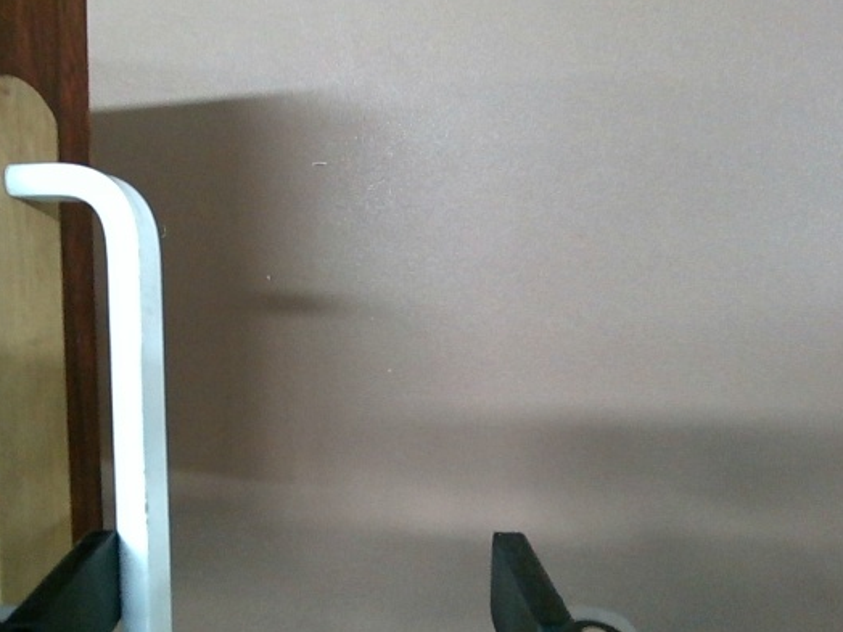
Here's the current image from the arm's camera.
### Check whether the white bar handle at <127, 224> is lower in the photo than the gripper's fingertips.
no

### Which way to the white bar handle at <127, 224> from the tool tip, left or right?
left

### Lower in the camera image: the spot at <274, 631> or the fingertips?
the spot at <274, 631>

